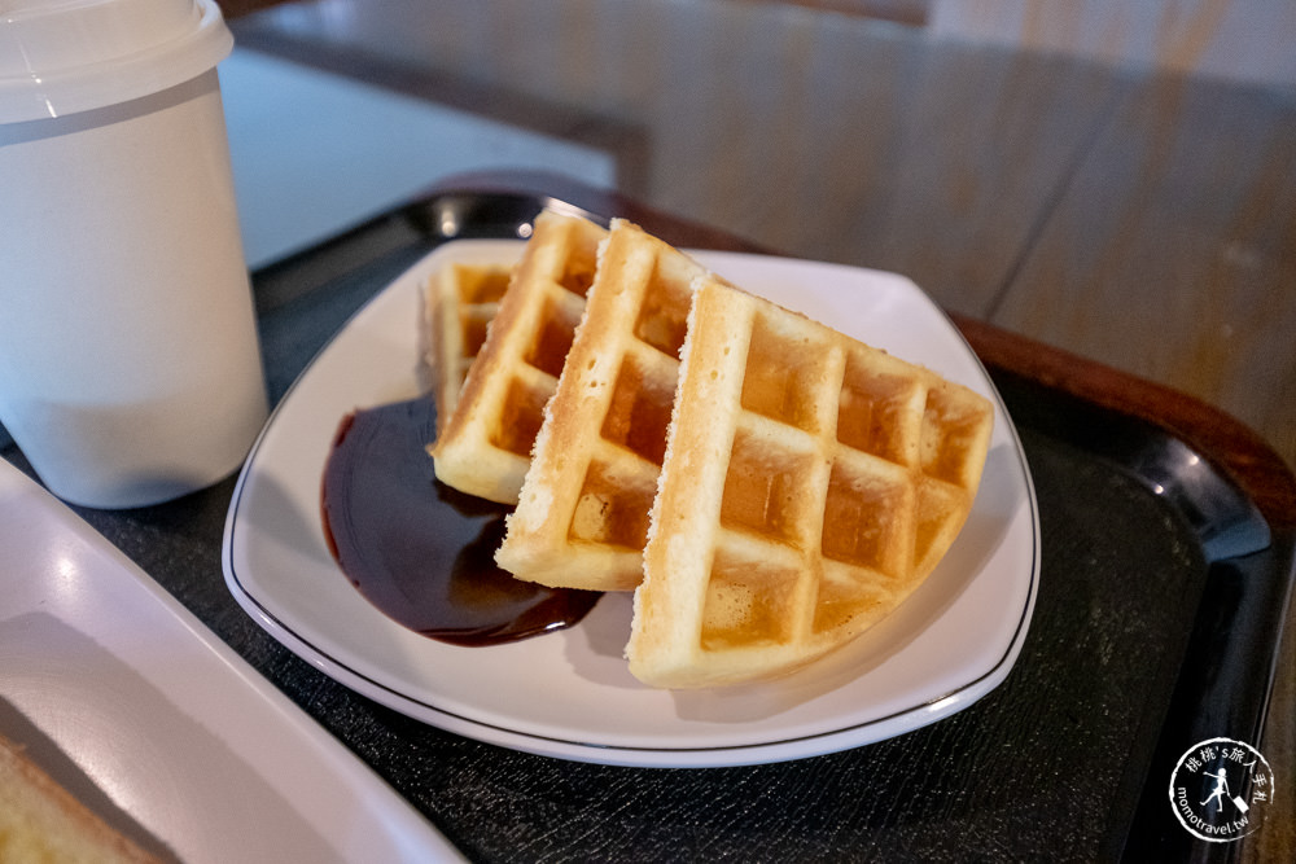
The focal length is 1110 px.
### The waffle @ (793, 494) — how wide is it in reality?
Approx. 9.0 cm.

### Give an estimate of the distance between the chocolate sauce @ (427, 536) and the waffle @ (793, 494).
Approx. 9.5 cm.

